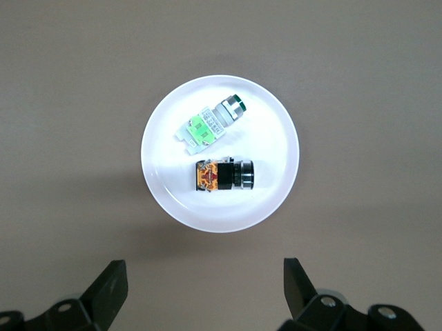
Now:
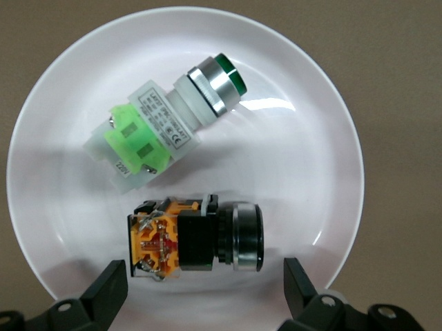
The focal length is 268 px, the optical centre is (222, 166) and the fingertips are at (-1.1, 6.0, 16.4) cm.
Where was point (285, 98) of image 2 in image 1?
[263, 112]
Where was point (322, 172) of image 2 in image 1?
[281, 148]
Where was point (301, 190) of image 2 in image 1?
[272, 156]
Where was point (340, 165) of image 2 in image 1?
[289, 144]
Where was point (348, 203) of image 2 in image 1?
[292, 162]
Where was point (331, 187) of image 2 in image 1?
[286, 155]
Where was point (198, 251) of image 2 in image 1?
[226, 179]
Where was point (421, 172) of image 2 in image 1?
[329, 147]
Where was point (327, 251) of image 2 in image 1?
[283, 185]
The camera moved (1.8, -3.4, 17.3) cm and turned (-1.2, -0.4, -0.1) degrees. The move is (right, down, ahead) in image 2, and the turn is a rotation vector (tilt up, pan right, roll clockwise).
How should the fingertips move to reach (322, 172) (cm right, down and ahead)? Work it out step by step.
Same point in image 1: (281, 148)
Lens distortion: small
Corrected for the turn = (281, 148) rotated by (1.2, 0.4, 0.1) degrees = (283, 142)
Shift in x = 283 - 322 = -39 px
Pixels from centre = 283 - 222 = 61 px
Depth = (focal length * move right - pixels from centre * move ahead) / shift = (268 * 1.8 - 61 * 17.3) / (-39) = (482.4 - 1055.3) / (-39) = -572.9 / (-39) = 14.7 cm
Right of the camera = (x - centre x) * depth / focal length = (322 - 222) * 14.7 / 268 = 5.5 cm
Down from the camera = (y - centre y) * depth / focal length = (172 - 166) * 14.7 / 268 = 0.3 cm
From the fingertips = (right, down, depth) - fingertips = (5.5, 0.3, 14.7) - (-1.1, 6.0, 16.4) = (6.6, -5.7, -1.7) cm
Between the fingers? no
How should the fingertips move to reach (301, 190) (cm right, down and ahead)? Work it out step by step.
Same point in image 1: (272, 156)
Lens distortion: small
Corrected for the turn = (272, 156) rotated by (1.2, 0.4, 0.1) degrees = (274, 150)
Shift in y = 150 - 190 = -40 px
Pixels from centre = 150 - 166 = -16 px
Depth = (focal length * move down - pixels from centre * move ahead) / shift = (268 * (-3.4) - (-16) * 17.3) / (-40) = (-911.2 - (-276.8)) / (-40) = -634.4 / (-40) = 15.9 cm
Right of the camera = (x - centre x) * depth / focal length = (301 - 222) * 15.9 / 268 = 4.7 cm
Down from the camera = (y - centre y) * depth / focal length = (190 - 166) * 15.9 / 268 = 1.4 cm
From the fingertips = (right, down, depth) - fingertips = (4.7, 1.4, 15.9) - (-1.1, 6.0, 16.4) = (5.8, -4.6, -0.5) cm
Between the fingers? no
